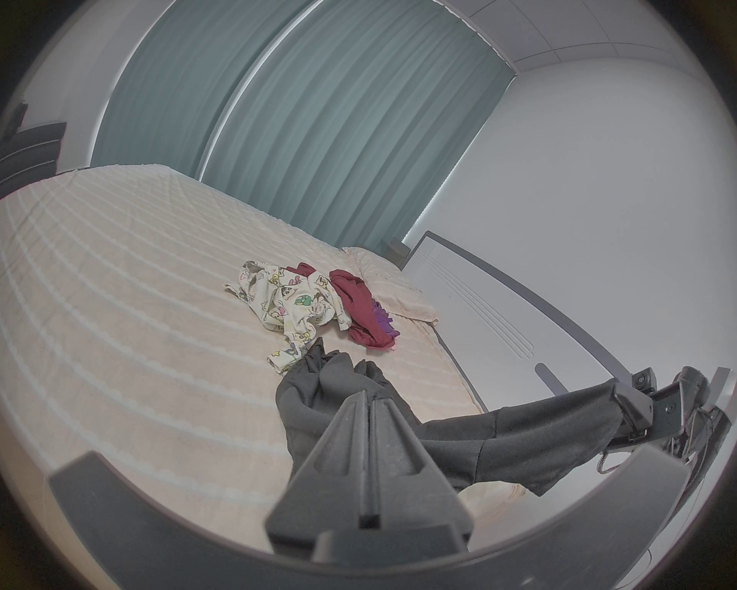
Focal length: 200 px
How far away from the viewer does the surface at (438, 156) sit, in millimetres?

1457 millimeters

Identify the one closer to the camera: the surface at (273, 280) or the surface at (205, 179).

the surface at (273, 280)

What's the range from the camera to the surface at (290, 466), in millimetres?

227 millimeters

